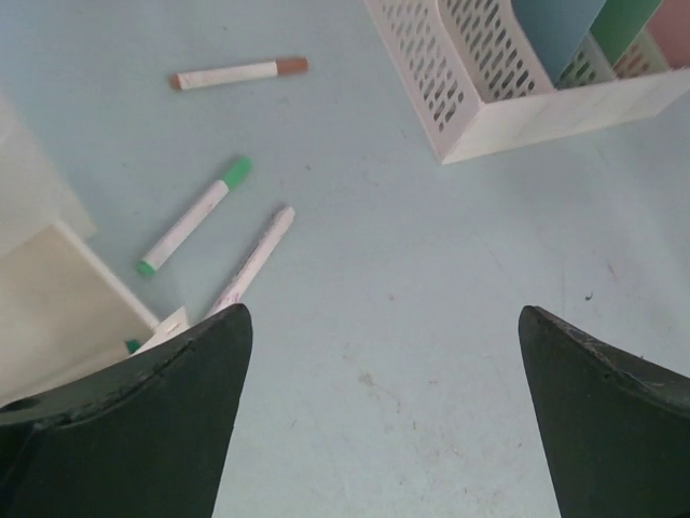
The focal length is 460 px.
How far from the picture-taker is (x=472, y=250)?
0.421m

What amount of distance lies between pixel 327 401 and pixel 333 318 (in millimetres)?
64

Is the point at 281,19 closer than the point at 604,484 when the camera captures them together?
No

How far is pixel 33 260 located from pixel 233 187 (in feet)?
0.475

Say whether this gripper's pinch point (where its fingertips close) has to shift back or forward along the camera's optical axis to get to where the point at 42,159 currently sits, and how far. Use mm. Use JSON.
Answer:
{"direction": "forward", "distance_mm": 102}

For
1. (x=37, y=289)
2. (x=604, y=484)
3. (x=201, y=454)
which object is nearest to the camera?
(x=604, y=484)

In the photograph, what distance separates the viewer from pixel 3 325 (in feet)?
1.036

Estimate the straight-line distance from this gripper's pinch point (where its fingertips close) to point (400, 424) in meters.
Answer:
0.236

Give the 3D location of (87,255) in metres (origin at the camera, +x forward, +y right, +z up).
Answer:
(0.278, -0.146, 0.002)

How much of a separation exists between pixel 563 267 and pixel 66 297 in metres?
0.417

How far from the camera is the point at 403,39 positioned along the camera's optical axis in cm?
44.8

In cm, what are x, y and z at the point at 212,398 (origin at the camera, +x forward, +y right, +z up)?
(12.1, -3.3, -3.6)

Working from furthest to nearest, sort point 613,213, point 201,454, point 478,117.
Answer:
point 613,213 → point 478,117 → point 201,454

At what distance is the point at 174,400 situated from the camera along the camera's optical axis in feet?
0.330

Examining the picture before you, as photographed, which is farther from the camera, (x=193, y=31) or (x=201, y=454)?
(x=193, y=31)

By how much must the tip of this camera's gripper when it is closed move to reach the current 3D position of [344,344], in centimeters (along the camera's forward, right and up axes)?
(21.9, -1.2, -4.9)

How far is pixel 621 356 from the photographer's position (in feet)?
0.308

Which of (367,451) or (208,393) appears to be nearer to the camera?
(208,393)

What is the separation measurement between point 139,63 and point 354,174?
0.205 m

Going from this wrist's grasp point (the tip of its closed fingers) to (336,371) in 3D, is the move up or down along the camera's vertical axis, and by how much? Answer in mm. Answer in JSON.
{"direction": "down", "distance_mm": 69}

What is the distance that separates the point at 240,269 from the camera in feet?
1.201

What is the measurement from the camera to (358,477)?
0.337m

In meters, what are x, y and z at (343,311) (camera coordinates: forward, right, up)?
(0.377, 0.000, -0.042)

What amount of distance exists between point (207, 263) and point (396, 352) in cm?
16.4

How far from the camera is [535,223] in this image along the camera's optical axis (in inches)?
17.64

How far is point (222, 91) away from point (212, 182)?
0.303ft

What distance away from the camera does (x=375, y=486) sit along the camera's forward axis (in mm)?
337
